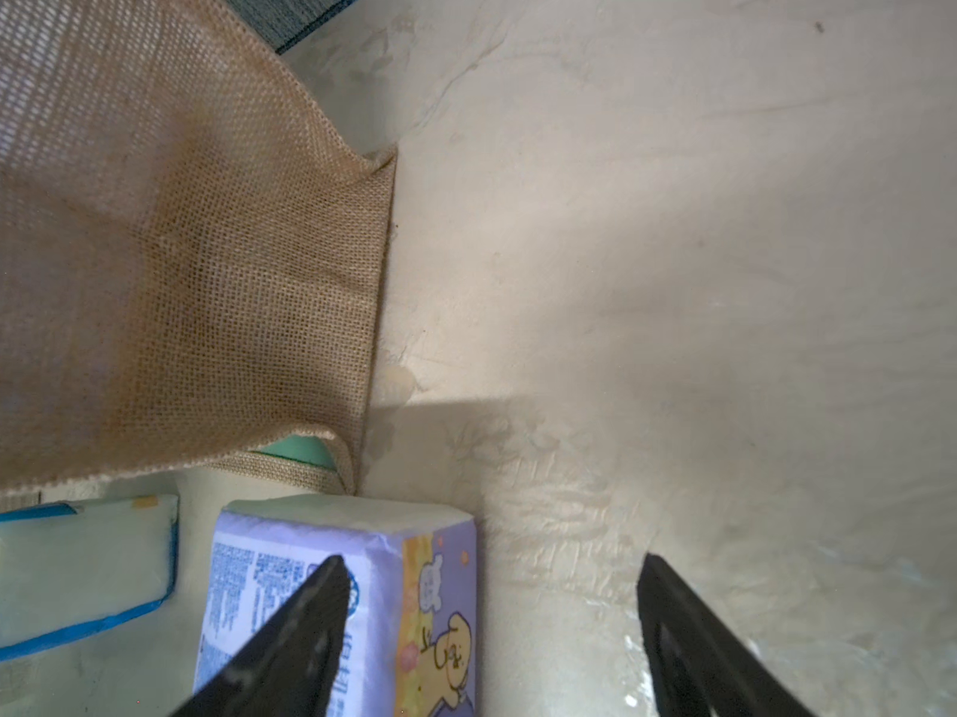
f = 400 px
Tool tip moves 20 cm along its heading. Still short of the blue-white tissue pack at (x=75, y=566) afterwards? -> No.
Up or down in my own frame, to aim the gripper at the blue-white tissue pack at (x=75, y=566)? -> Down.
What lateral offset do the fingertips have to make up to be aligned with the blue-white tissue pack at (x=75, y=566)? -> 24 cm left.
